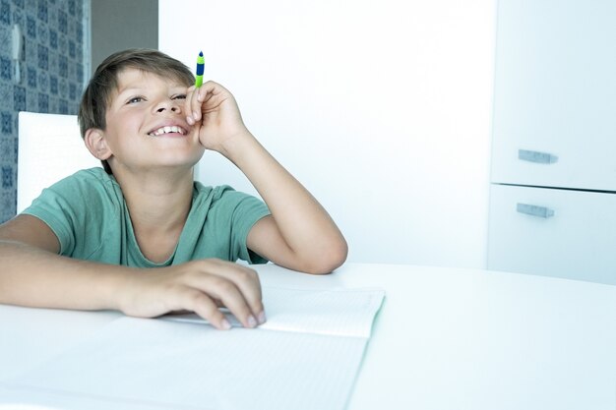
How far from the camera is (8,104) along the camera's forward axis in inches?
117

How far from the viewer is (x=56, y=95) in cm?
348

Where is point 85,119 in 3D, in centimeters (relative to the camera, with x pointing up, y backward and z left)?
(18, -130, 47)

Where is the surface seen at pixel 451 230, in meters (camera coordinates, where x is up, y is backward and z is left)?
(-0.07, -1.67, -0.39)

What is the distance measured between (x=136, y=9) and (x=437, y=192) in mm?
3784

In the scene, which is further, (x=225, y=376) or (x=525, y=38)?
(x=525, y=38)

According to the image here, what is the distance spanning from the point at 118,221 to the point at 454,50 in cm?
98

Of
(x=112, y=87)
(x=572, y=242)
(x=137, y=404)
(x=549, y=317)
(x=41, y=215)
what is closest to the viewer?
(x=137, y=404)

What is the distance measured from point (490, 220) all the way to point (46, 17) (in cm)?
276

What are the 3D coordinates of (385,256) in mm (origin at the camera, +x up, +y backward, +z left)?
(-141, -1697, -213)

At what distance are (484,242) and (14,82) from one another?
7.99 ft

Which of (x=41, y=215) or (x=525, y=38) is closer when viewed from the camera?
(x=41, y=215)

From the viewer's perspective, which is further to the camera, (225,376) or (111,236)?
(111,236)

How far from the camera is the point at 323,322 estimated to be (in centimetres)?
57

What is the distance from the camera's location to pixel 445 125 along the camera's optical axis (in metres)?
1.64

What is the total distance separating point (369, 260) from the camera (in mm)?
1707

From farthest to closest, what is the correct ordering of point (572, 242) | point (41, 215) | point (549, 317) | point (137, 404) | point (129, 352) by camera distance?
point (572, 242) → point (41, 215) → point (549, 317) → point (129, 352) → point (137, 404)

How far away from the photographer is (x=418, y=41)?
5.32ft

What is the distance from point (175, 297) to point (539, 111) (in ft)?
4.16

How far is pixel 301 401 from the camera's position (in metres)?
0.39

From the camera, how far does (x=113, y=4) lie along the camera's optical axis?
4609 mm

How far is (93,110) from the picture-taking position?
127 cm

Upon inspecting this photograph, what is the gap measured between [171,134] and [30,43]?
2479mm
